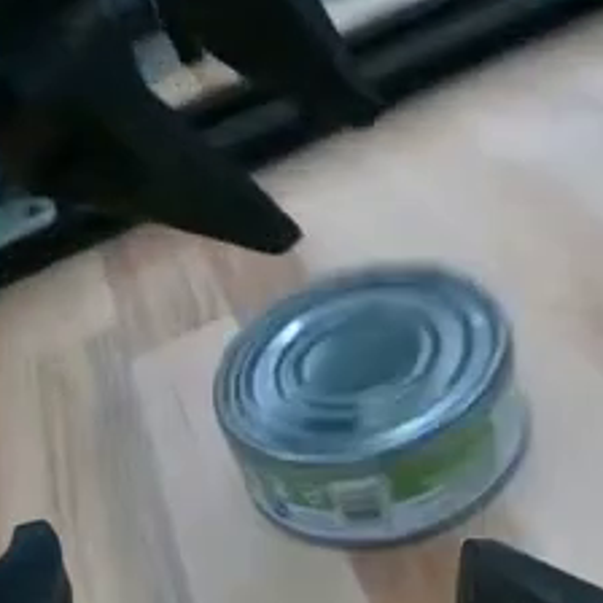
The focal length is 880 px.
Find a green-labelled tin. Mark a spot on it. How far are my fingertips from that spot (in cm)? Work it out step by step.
Where the fingertips would meet: at (276, 574), depth ≈ 10.9 cm
Green-labelled tin: at (370, 399), depth ≈ 22.4 cm
Forward = object depth - fingertip depth = 22.4 - 10.9 = 11.5 cm
Right of the fingertips ≈ 3.5 cm
Down from the fingertips ≈ -2.5 cm
Straight-line distance = √(forward² + right² + down²) = √(11.5² + 3.5² + (-2.5)²) = 12.3 cm
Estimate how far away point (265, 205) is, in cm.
23.1
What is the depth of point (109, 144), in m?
0.22
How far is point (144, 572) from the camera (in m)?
0.26
